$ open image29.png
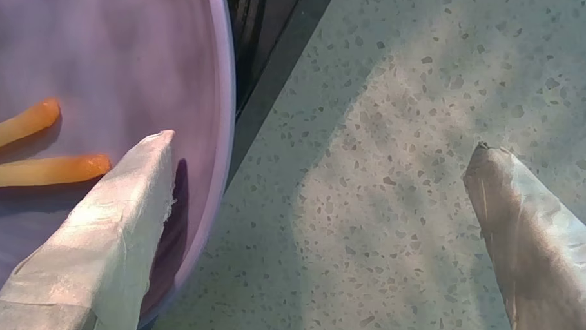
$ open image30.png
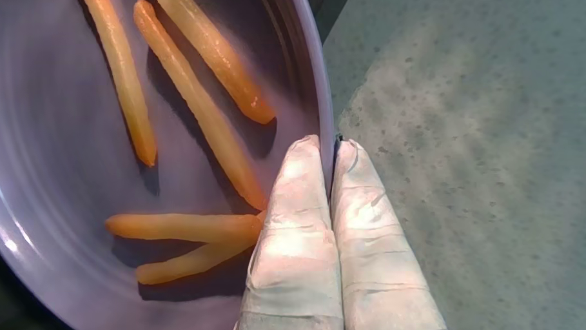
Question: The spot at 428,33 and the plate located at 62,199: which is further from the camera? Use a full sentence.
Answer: Of the spot at 428,33 and the plate located at 62,199, the one sitting further away is the spot at 428,33.

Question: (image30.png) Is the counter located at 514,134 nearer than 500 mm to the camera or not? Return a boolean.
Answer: true

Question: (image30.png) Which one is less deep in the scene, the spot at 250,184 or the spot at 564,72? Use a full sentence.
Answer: Weighing the spot at 250,184 against the spot at 564,72 for camera distance, the nearer is the spot at 250,184.

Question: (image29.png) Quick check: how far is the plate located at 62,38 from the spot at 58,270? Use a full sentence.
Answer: Measured in 3D, the distance from the plate located at 62,38 to the spot at 58,270 is 93 mm.

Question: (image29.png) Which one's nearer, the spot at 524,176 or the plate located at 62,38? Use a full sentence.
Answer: Comparing how far the spot at 524,176 and the plate located at 62,38 are from the camera, the nearer is the spot at 524,176.

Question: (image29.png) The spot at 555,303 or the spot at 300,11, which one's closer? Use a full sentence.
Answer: Weighing the spot at 300,11 against the spot at 555,303 for camera distance, the nearer is the spot at 555,303.

